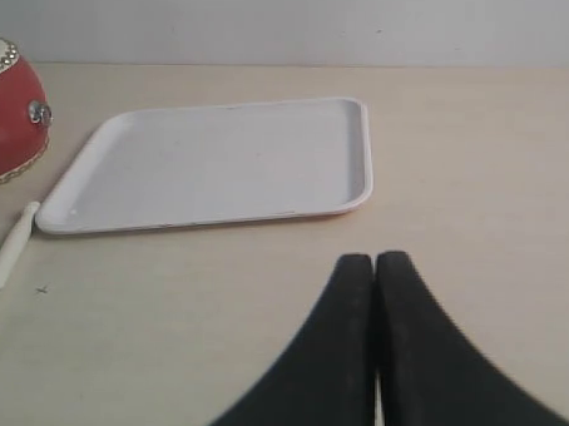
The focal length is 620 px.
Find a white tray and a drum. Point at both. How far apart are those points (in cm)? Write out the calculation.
White tray: pixel (177, 167), depth ≈ 54.8 cm
Drum: pixel (6, 110), depth ≈ 52.5 cm
Offset across the image ≈ 14.4 cm
Depth offset = 54.8 − 52.5 = 2.3 cm
Straight-line distance = √(offset across the image² + depth offset²) = √(14.4² + 2.3²) = 14.6 cm
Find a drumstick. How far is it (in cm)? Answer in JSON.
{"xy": [9, 248], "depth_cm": 46.0}
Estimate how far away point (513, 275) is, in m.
0.409
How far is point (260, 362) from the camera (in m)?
0.360
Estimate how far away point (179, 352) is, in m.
0.370
